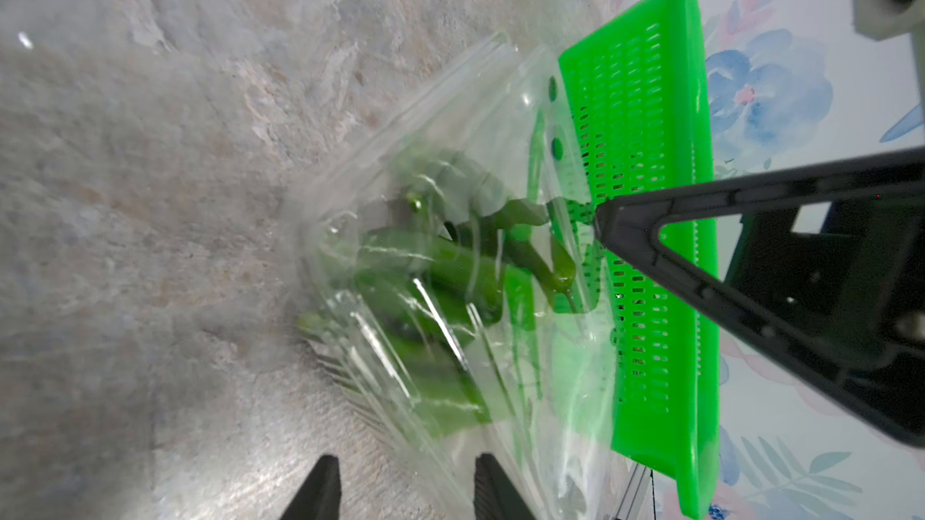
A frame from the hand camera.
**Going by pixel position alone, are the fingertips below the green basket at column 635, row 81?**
yes

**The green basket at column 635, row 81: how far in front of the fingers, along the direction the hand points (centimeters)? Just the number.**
21.7

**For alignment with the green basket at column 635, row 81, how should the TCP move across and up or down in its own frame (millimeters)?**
157 right, 74 up

